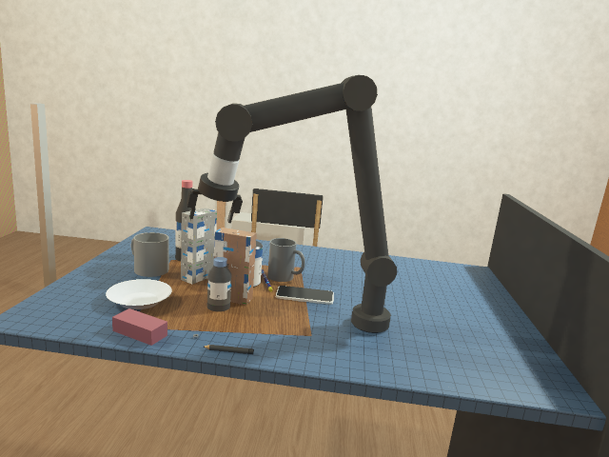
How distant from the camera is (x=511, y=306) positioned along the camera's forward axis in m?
1.228

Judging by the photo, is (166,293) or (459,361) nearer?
(459,361)

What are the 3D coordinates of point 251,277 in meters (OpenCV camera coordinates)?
(-0.126, 0.117, 1.097)

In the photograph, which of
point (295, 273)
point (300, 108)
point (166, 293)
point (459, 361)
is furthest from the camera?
point (295, 273)

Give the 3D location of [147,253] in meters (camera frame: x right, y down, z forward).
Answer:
(-0.405, 0.065, 1.183)

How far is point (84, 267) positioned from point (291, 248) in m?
0.556

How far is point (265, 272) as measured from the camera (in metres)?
1.299

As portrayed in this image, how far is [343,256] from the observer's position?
1.492 metres

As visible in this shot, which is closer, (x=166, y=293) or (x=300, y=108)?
(x=300, y=108)

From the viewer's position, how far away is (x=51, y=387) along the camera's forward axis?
2.145 metres

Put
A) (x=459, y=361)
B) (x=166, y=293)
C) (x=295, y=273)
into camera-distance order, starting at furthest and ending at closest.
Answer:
(x=295, y=273), (x=166, y=293), (x=459, y=361)

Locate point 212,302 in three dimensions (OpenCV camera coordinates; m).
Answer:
(-0.209, 0.168, 1.045)

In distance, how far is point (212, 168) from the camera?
0.888 m

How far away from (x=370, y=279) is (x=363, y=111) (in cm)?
34.9

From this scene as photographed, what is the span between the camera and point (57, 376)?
7.315ft

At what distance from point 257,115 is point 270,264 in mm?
502

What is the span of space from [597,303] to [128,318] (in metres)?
0.908

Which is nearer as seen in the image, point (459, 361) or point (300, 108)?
point (300, 108)

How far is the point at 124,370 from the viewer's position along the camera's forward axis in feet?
7.610

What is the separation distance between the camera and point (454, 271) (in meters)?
1.446

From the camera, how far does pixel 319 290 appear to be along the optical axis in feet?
3.910

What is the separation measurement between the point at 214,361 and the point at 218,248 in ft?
0.969

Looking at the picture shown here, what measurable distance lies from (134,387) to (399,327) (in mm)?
1636
